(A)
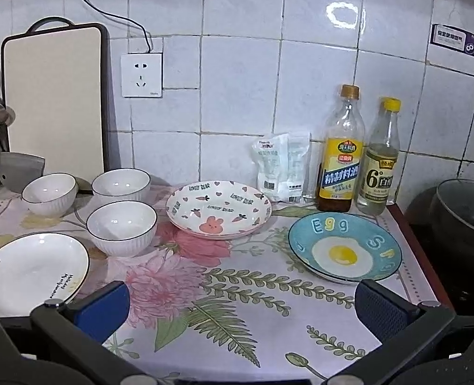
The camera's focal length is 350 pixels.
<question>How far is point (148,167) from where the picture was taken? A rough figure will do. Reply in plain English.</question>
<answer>About 768 millimetres.</answer>
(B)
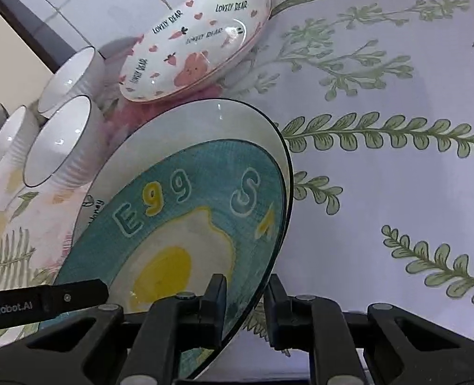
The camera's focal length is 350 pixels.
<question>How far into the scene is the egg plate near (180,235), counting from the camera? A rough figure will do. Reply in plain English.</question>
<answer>It's roughly 227 millimetres from the lens.</answer>
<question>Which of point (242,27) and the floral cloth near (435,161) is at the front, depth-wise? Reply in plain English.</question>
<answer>Closer: the floral cloth near (435,161)</answer>
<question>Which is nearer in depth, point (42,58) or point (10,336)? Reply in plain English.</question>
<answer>Point (10,336) is closest.</answer>
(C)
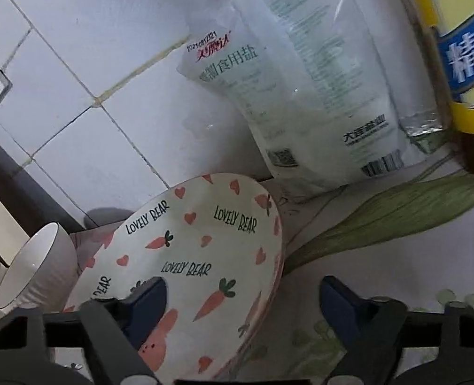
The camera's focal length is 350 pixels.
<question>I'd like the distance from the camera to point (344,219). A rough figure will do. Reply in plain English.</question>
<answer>That's 206 millimetres.</answer>
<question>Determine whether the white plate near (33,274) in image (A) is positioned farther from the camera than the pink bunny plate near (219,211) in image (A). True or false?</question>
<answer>false</answer>
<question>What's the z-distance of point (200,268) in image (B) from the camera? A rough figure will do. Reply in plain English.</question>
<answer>About 203 millimetres from the camera.</answer>
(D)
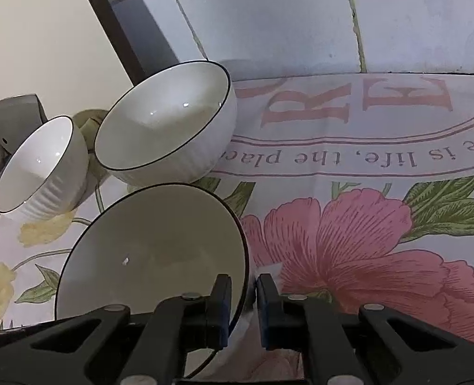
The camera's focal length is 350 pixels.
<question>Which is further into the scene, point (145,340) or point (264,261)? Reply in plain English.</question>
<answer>Point (264,261) is farther.</answer>
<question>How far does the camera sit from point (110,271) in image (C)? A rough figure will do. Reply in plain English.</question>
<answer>287 millimetres from the camera.</answer>
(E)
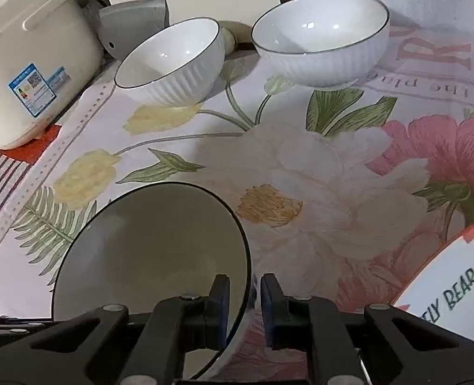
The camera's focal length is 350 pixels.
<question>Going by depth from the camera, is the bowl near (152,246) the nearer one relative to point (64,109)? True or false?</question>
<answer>true</answer>
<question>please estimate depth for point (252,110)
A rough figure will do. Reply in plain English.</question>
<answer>The depth is 310 millimetres.</answer>
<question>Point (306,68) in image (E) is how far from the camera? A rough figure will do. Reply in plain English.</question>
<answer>I'd estimate 245 millimetres.</answer>
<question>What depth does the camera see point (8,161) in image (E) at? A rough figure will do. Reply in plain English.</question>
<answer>Depth: 464 millimetres.</answer>
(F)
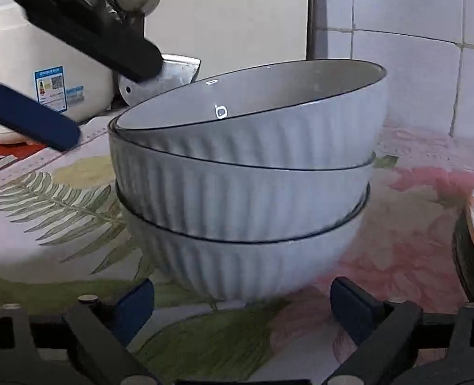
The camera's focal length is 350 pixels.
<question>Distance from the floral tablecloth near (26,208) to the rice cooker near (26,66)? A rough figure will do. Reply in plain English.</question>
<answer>Best guess: 232 millimetres.</answer>
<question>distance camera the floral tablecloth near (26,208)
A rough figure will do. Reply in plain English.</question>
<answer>About 263 millimetres.</answer>
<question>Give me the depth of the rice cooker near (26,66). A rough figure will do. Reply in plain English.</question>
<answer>Its depth is about 378 millimetres.</answer>
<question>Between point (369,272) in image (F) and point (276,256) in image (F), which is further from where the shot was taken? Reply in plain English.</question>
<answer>Point (369,272) in image (F) is farther.</answer>
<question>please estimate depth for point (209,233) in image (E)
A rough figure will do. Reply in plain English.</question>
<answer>It's about 170 millimetres away.</answer>
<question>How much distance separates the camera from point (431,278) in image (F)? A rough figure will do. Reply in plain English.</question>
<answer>I'd say 171 millimetres.</answer>
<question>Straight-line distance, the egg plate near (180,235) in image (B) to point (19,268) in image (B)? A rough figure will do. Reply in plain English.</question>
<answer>Looks like 292 millimetres.</answer>
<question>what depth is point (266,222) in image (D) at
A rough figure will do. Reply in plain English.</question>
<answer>Approximately 233 millimetres.</answer>
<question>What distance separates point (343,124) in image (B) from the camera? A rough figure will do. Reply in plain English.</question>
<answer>Looks like 249 millimetres.</answer>
